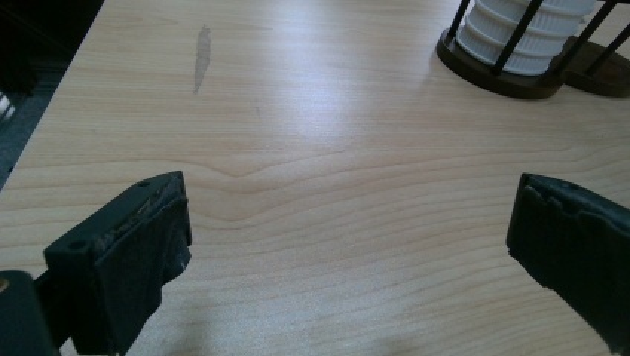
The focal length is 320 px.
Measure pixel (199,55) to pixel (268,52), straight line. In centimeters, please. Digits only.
4.8
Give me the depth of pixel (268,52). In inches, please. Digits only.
9.3
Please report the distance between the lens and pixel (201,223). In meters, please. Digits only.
0.131
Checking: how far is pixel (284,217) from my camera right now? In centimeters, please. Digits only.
14.0
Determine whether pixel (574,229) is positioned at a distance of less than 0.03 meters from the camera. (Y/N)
N
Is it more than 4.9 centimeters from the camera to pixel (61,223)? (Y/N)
Y
